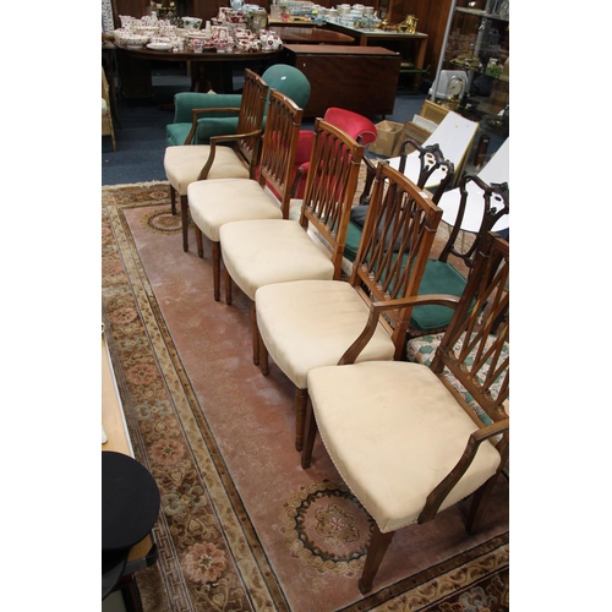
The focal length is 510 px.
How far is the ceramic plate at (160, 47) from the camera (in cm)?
389.6
